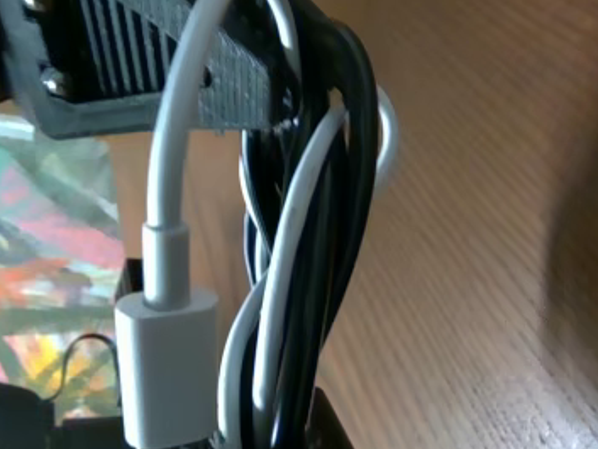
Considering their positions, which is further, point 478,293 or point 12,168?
point 12,168

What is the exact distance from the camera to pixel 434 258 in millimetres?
210

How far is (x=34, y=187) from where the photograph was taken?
2.908ft

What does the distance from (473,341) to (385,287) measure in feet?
0.16

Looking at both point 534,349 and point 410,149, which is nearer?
point 534,349

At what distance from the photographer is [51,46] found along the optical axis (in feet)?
0.42

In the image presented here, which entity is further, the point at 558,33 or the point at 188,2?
the point at 558,33

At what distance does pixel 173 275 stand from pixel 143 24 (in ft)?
0.20

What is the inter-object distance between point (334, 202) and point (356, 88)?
19mm

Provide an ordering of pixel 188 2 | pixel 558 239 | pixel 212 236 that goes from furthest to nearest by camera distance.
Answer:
pixel 212 236, pixel 558 239, pixel 188 2

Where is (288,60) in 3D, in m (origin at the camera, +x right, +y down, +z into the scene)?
(-0.002, -0.029, 0.100)

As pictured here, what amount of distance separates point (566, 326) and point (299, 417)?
11.2 cm

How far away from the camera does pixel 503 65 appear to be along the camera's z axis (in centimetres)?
19.2

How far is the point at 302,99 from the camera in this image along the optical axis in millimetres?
101

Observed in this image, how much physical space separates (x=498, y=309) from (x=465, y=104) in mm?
74

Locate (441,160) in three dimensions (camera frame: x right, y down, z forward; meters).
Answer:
(0.053, -0.024, 0.213)

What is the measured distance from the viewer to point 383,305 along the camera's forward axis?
0.23 metres

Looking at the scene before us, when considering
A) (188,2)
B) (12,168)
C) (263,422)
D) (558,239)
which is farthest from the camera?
(12,168)

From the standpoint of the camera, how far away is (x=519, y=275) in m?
0.18

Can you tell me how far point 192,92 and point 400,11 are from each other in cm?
18.9

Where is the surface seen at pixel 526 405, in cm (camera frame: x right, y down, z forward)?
(6.8, 5.5, 17.1)

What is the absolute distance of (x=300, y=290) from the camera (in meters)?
0.09

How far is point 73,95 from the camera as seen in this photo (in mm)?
136
